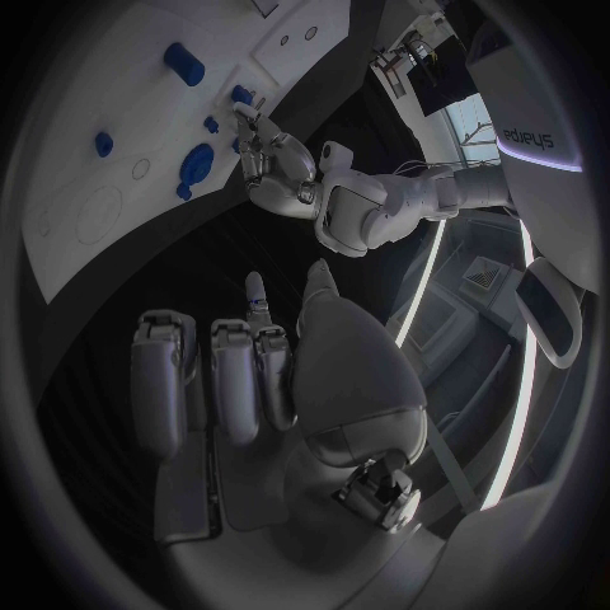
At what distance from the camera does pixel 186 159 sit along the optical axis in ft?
0.538

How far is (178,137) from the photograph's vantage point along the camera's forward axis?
0.416 ft

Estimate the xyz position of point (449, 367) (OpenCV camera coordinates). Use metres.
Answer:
(2.059, 0.703, 1.787)

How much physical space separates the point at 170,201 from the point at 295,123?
0.361 metres

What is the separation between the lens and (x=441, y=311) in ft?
7.109

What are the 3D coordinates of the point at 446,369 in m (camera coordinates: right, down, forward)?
(2.031, 0.720, 1.809)

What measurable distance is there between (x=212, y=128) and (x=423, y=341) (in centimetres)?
294.7

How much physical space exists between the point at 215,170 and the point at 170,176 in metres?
0.110

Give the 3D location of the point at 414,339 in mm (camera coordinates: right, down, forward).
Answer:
(1790, 443, 2318)

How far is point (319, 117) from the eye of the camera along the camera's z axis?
44.9cm

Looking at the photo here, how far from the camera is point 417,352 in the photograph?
222.3cm

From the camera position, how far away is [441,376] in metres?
1.824

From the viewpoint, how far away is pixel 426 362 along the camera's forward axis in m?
2.079

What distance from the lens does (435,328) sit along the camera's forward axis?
215.4 centimetres

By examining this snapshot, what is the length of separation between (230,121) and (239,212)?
1.865ft

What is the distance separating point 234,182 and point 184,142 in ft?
0.803

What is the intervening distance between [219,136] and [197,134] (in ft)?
0.161

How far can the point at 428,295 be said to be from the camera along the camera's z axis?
240.7cm
